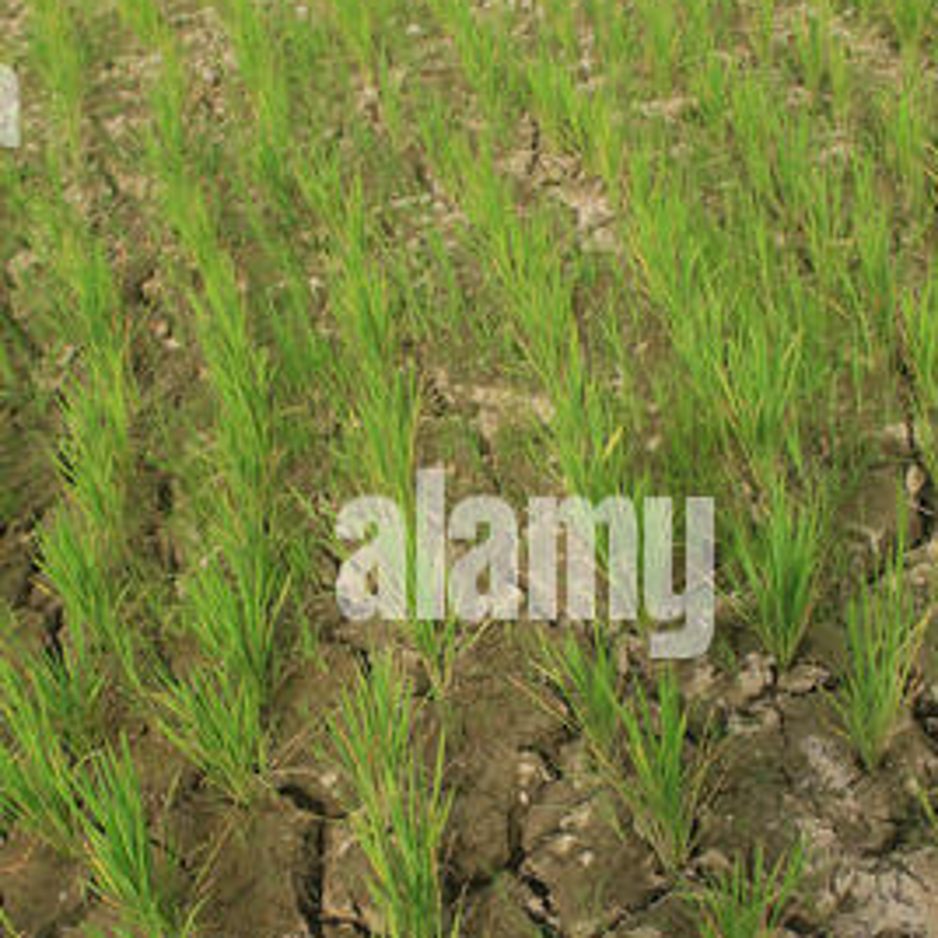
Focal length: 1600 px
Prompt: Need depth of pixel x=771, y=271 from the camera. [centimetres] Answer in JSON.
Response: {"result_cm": 219}

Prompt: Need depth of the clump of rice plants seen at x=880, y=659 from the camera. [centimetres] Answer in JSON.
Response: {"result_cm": 182}

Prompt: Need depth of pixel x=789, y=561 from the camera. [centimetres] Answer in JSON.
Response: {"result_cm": 176}

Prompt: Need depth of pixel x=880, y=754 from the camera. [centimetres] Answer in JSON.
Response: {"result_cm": 174}

